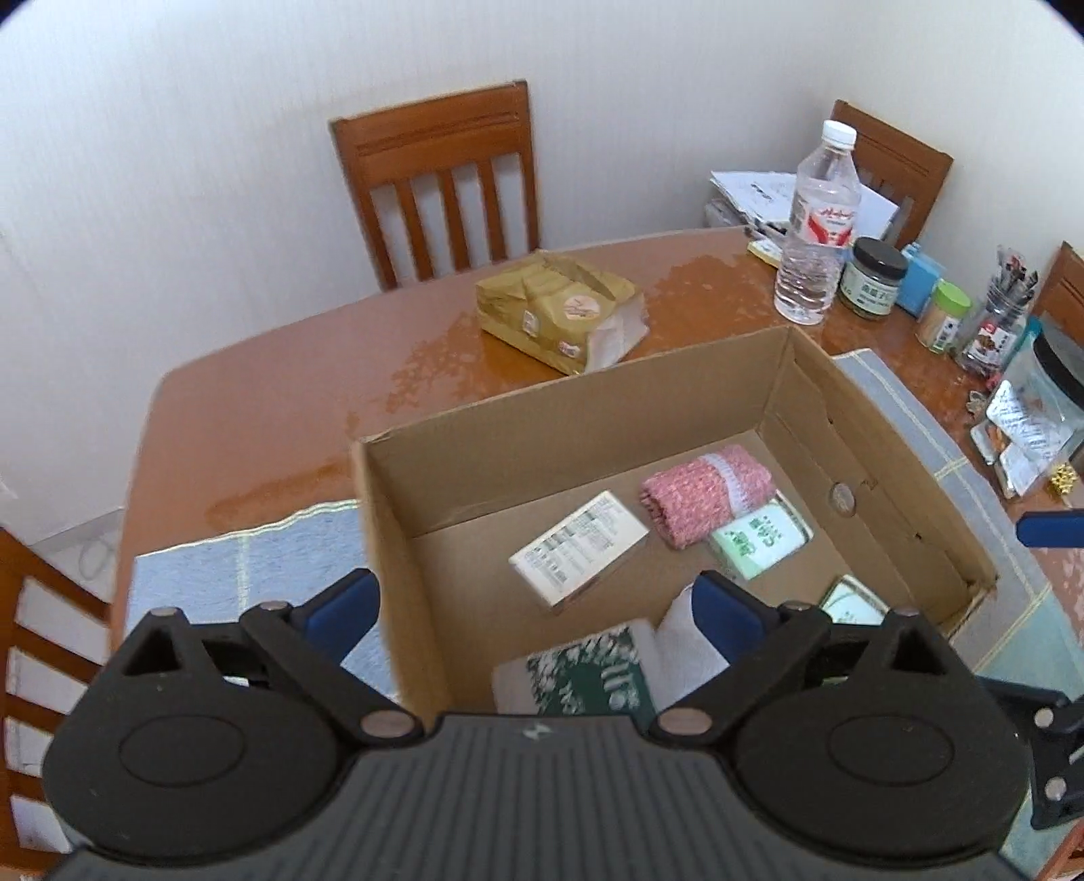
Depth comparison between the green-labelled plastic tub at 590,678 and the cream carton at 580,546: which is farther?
It's the cream carton.
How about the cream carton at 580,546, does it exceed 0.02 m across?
yes
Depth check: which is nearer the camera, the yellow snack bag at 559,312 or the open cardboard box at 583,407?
That's the open cardboard box.
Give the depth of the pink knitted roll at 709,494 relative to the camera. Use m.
Its depth is about 0.279 m.
